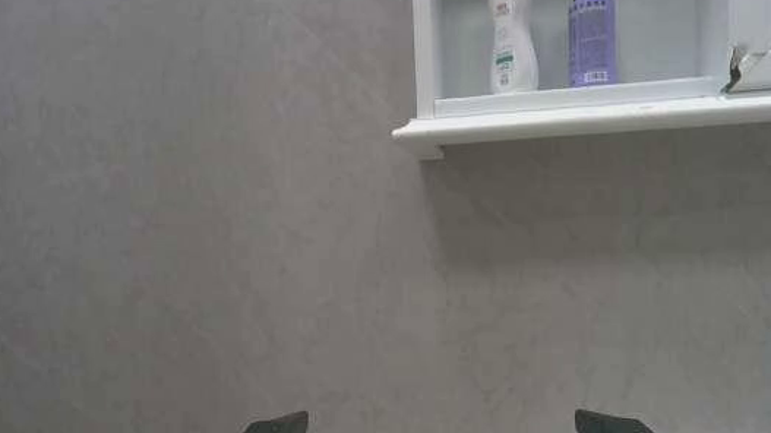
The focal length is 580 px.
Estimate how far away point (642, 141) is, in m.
0.62
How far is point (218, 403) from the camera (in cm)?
74.8
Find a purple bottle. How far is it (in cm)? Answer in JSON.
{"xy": [594, 8], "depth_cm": 54.9}
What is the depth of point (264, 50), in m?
0.70
